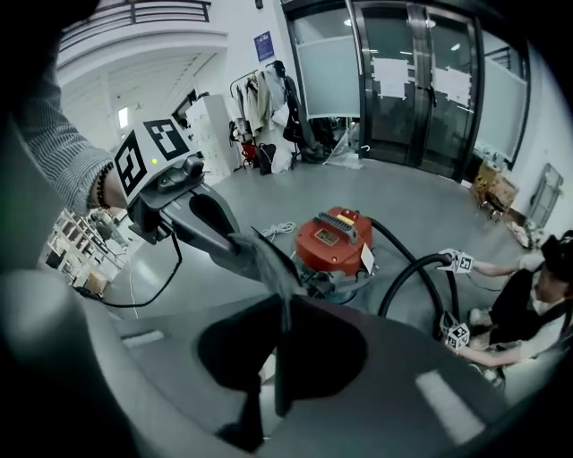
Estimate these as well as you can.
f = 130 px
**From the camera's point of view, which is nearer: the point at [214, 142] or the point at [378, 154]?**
The point at [378, 154].

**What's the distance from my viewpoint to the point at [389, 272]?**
0.65 m.

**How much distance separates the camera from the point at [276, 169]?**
1.95 m.

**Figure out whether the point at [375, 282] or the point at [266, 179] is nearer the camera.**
The point at [375, 282].

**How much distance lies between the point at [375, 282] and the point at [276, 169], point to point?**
1.89 m.

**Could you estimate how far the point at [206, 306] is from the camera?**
0.68 m.

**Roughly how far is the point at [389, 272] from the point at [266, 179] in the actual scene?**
1.77 m.

